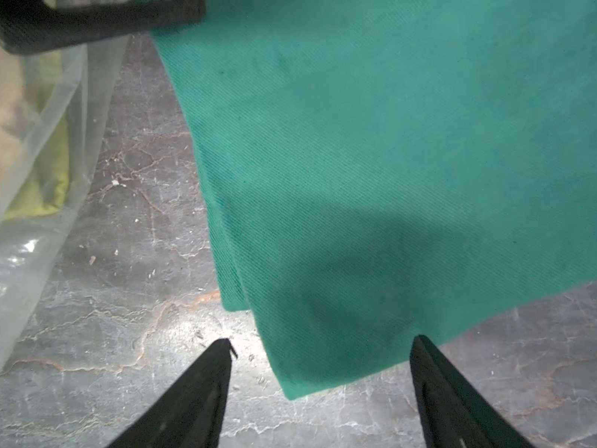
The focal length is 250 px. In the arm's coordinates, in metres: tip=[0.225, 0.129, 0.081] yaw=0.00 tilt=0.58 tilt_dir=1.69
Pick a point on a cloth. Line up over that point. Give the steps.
Cloth: pixel (439, 153)
Going straight down, the gripper lands at: (330, 311)
Error right in the image ≈ 0.058 m
Error up in the image ≈ 0.086 m
Image right, in the arm's axes = (cos(yaw), sin(yaw)) = (cos(0.00), sin(0.00)) = (1.000, 0.000)
Image up, in the arm's axes = (-sin(yaw), cos(yaw)) = (0.000, 1.000)
Move = error right * image right + error up * image up = 0.058 * (1.000, 0.000) + 0.086 * (0.000, 1.000) = (0.058, 0.086) m
Goal = tip + move = (0.225, 0.129) + (0.058, 0.086) = (0.283, 0.215) m
Length of the move = sqrt(0.058^2 + 0.086^2) = 0.104 m
Lined up to begin with (within 0.02 m)? 0.104 >= 0.02, so no
